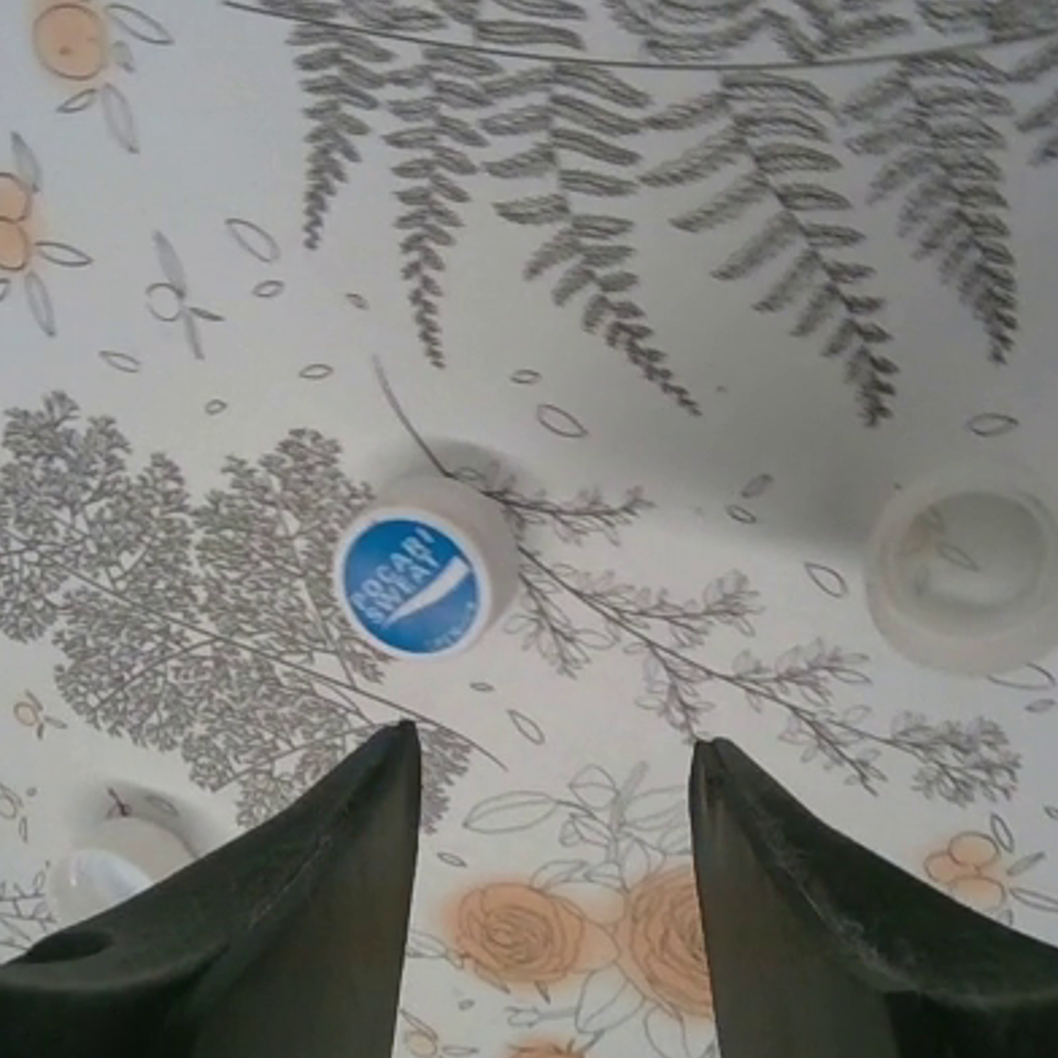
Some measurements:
Operator: depth of the blue-topped white round plastic cap seen at (414,578)
Measure in m.
Robot: 0.178 metres
Operator: What width must the gripper clear to close on the blue-topped white round plastic cap seen at (414,578) in m?
Robot: 0.033 metres
